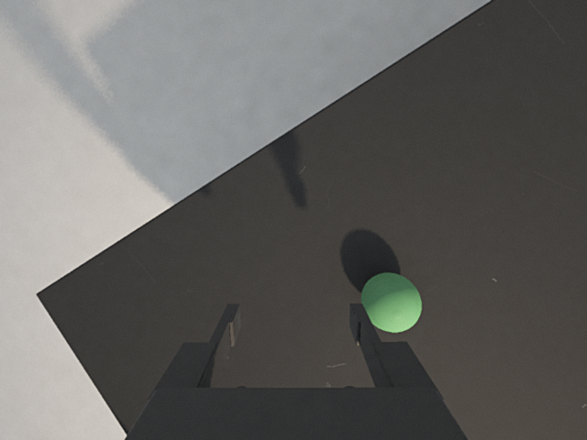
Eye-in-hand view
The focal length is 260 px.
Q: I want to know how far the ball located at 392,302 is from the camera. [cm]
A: Its depth is about 17.6cm.
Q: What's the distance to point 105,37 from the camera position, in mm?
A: Around 903mm.
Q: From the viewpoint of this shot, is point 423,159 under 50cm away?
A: yes
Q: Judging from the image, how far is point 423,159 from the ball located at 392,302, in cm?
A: They're about 11.0cm apart.
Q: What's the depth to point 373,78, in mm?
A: Estimated at 197mm.
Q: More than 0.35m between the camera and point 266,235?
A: no
